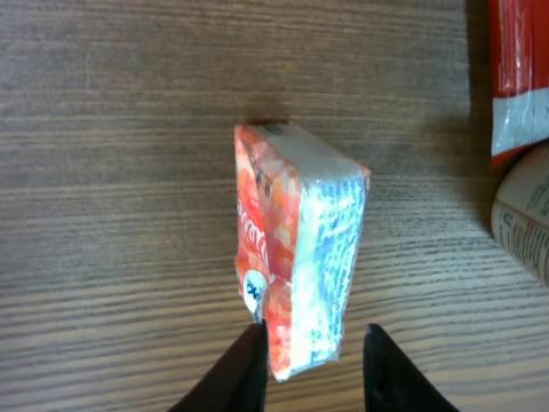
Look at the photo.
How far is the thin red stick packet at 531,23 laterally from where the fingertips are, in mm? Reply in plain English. Seen from the wrist camera, the thin red stick packet at 531,23 is offset from the fingertips by 75 mm to the right.
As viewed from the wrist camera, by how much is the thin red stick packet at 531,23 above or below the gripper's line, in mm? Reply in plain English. In the wrist view, the vertical jog that puts the tool tip in line with the thin red stick packet at 531,23 is 76 mm up.
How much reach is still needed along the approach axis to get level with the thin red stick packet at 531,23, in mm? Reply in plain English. The forward distance from the fingertips along the tool axis to the thin red stick packet at 531,23 is 72 mm.
